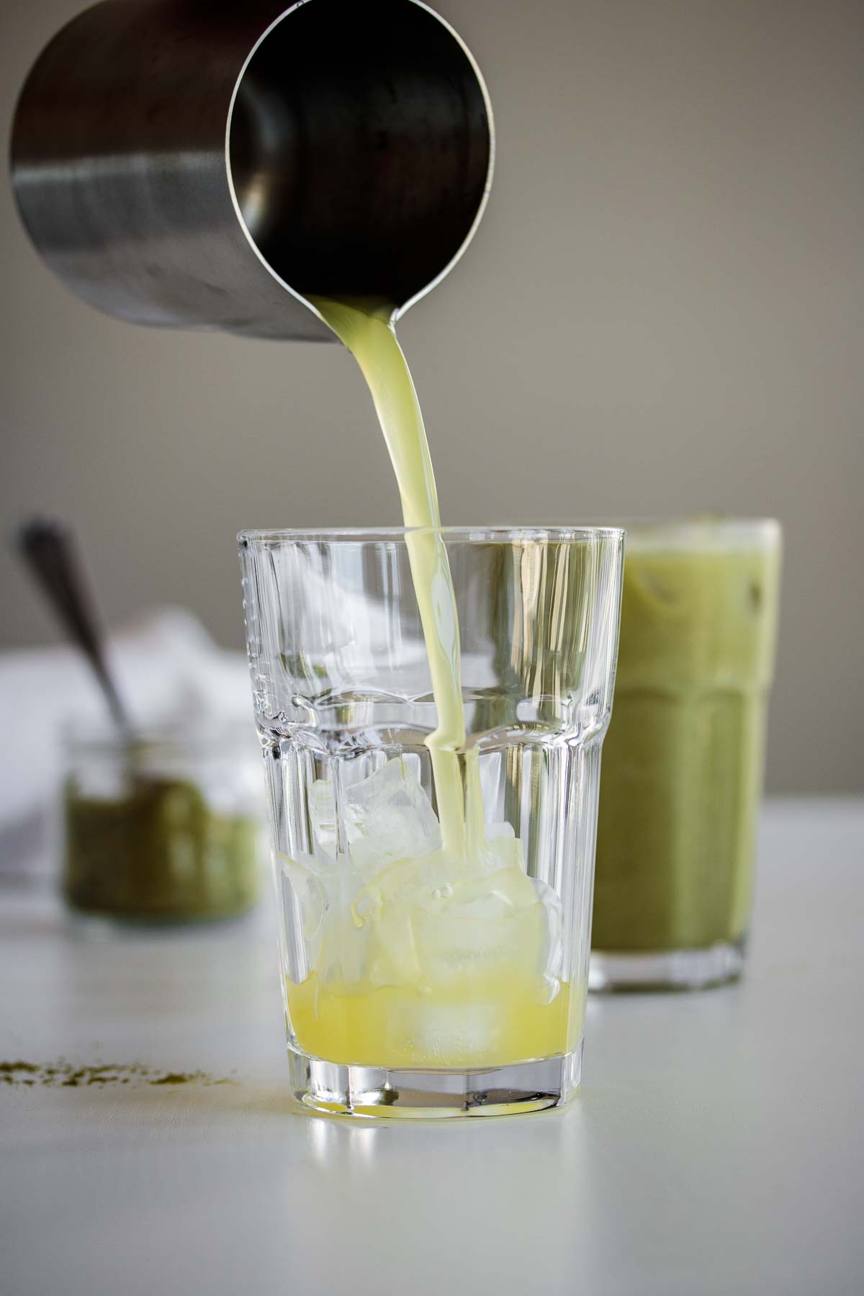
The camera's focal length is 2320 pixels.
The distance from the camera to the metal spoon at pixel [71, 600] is 85.6 cm.
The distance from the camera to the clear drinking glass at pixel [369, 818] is 53.8 cm.
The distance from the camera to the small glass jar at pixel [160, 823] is 76.5 cm.
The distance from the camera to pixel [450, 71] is 59.3 cm.
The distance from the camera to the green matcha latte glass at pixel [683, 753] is 64.9 cm.
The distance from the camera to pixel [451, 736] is 53.6 cm.
